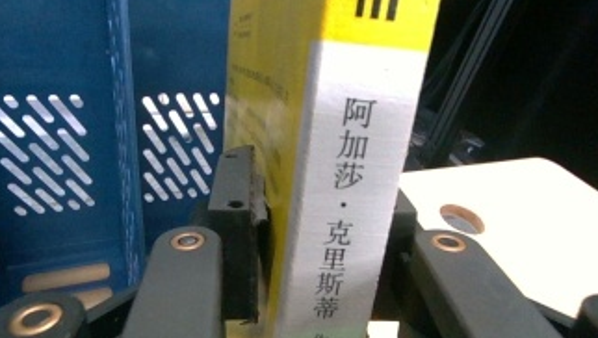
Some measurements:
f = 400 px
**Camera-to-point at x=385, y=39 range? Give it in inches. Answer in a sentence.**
The distance from the camera to the point at x=385, y=39 is 2.5 inches.

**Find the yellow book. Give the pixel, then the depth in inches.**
x=359, y=195, 2.7 inches

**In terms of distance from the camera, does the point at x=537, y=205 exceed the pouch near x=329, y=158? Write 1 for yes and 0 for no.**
I can't spot any pouch.

